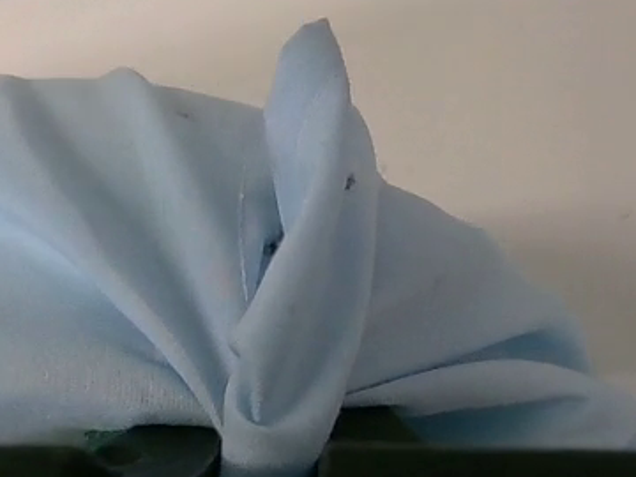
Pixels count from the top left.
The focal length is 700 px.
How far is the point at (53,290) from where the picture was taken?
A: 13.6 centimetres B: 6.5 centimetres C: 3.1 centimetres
A
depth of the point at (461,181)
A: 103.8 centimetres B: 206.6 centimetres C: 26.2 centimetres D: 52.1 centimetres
D
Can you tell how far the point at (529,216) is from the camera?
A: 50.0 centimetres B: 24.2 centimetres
A
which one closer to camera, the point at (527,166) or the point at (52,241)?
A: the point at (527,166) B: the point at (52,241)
B
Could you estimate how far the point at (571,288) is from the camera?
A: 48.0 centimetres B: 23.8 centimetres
A
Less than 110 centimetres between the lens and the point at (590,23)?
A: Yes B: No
A
